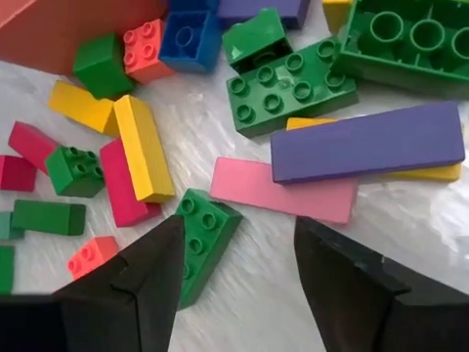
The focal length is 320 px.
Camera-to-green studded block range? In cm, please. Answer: approx. 17.8 cm
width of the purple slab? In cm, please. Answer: approx. 2.5 cm
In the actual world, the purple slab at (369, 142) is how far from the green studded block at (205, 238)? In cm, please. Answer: approx. 9.6 cm
